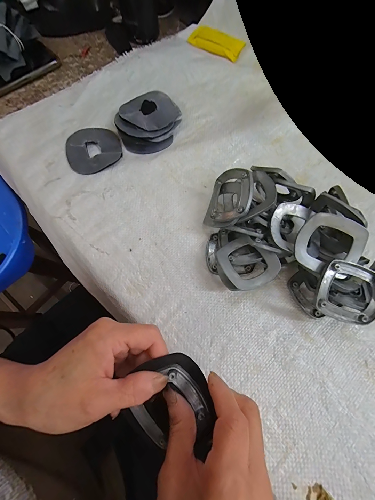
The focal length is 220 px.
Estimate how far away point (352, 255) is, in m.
0.214
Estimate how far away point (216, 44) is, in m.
0.395
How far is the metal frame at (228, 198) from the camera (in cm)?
26.2
